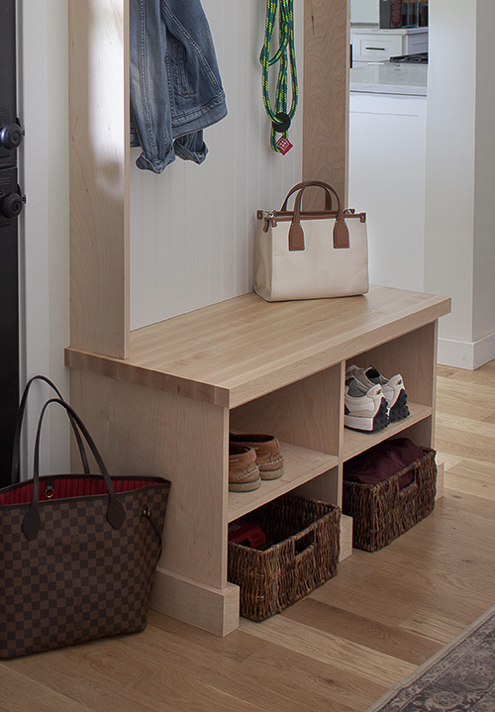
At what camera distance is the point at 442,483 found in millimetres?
2711

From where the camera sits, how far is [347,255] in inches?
102

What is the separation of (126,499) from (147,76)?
36.2 inches

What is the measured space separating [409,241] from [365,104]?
1.98 feet

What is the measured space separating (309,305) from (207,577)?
0.84 m

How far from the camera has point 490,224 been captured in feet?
12.8

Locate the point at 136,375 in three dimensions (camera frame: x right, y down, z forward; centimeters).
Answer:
(-23, 4, 203)

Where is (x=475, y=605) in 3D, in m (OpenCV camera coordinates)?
(0.50, 0.54, 2.12)

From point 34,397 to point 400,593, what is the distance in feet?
3.02

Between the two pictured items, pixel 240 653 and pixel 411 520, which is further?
pixel 411 520

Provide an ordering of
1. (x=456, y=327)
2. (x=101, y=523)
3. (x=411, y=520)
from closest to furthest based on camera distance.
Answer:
(x=101, y=523) → (x=411, y=520) → (x=456, y=327)

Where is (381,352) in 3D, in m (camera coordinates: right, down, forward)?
(0.38, -0.01, 2.76)

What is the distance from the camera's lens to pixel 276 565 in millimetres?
2057

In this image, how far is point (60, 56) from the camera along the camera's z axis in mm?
2047

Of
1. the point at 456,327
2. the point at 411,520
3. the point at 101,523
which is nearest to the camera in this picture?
the point at 101,523

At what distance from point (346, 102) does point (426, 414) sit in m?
0.91

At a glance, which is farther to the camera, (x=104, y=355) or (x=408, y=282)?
(x=408, y=282)

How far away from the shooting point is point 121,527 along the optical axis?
190 centimetres

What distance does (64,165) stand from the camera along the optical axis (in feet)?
6.88

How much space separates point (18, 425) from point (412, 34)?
4.21m

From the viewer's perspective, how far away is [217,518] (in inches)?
77.3

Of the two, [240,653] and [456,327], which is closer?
[240,653]

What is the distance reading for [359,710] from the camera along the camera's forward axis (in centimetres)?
174
